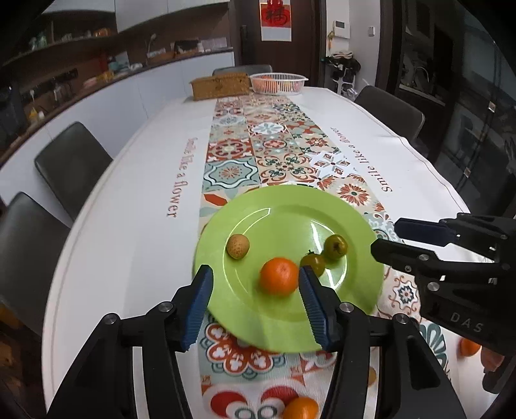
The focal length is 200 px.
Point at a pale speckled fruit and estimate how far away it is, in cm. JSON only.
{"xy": [238, 246], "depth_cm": 21.6}
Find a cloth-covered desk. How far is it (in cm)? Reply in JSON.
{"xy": [129, 226], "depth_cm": 28.0}
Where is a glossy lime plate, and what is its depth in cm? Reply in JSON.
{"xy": [355, 226], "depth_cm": 23.6}
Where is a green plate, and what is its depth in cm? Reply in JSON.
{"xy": [258, 316], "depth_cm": 17.7}
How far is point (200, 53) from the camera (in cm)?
122.4
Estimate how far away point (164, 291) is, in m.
0.208
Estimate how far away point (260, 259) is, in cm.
22.7
